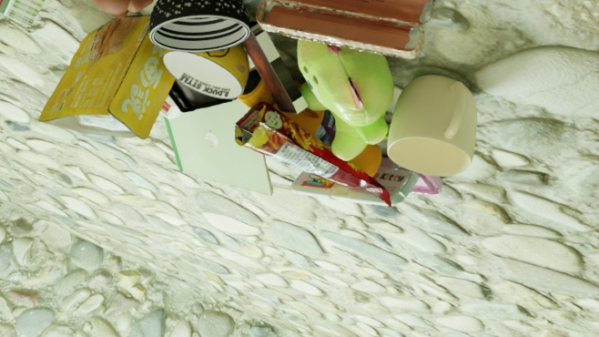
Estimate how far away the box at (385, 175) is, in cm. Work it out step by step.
Edge pixels: (293, 182), (441, 188)
Real span ~ 22.5 cm
Span in pixels = sqrt((441 - 293)**2 + (188 - 182)**2) = 148 px
Focal length ~ 840 px
Distance = focal length * real span / span in pixels = 840 * 22.5 / 148 = 127.7 cm
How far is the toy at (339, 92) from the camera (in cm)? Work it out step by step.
Edge pixels: (345, 46), (345, 160)
Real span ~ 13.5 cm
Span in pixels = 160 - 46 = 114 px
Distance = focal length * real span / span in pixels = 840 * 13.5 / 114 = 99.5 cm
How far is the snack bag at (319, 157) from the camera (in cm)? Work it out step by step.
Edge pixels: (234, 127), (389, 192)
Real span ~ 22.1 cm
Span in pixels = sqrt((389 - 234)**2 + (192 - 127)**2) = 168 px
Distance = focal length * real span / span in pixels = 840 * 22.1 / 168 = 110.5 cm
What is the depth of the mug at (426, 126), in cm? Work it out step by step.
Edge pixels: (431, 75), (431, 176)
Real span ~ 11.8 cm
Span in pixels = 176 - 75 = 101 px
Distance = focal length * real span / span in pixels = 840 * 11.8 / 101 = 98.1 cm
